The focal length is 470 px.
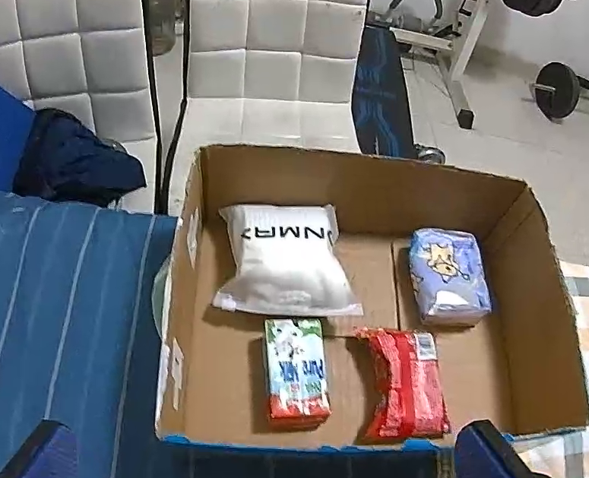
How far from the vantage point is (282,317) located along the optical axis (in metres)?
0.44

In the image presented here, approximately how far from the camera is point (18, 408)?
1.143 ft

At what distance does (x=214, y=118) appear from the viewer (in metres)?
1.06

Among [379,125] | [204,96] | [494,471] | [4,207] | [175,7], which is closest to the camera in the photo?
[494,471]

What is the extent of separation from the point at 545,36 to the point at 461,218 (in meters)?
2.23

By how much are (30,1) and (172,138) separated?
17.66 inches

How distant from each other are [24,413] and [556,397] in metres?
0.48

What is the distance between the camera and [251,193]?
458 mm

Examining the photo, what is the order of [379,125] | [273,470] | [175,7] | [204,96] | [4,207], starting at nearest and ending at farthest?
[273,470], [4,207], [204,96], [379,125], [175,7]

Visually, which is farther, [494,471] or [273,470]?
[273,470]

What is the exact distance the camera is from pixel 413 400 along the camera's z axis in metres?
0.38

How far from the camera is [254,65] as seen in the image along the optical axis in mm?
1047

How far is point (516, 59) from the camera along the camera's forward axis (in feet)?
7.27

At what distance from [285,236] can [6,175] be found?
642mm

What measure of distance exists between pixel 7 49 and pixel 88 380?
74.6 centimetres

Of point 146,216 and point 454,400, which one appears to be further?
point 146,216

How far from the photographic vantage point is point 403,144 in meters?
1.54

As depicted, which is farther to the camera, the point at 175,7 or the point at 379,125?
the point at 175,7

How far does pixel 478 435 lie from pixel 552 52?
2.69 m

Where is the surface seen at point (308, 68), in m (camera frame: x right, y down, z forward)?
(0.036, -0.408, 1.063)

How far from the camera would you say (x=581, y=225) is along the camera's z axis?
1713mm

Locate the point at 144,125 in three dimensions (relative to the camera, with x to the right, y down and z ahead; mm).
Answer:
(-322, -253, 961)

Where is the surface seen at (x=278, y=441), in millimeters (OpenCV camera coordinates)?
(-12, 174, 375)
